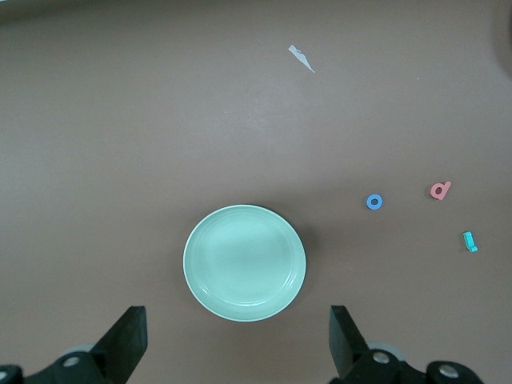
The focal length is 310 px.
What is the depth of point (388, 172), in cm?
49.6
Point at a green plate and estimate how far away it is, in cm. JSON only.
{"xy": [244, 256], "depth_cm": 51.8}
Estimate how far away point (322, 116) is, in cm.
48.7
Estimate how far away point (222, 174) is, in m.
0.51
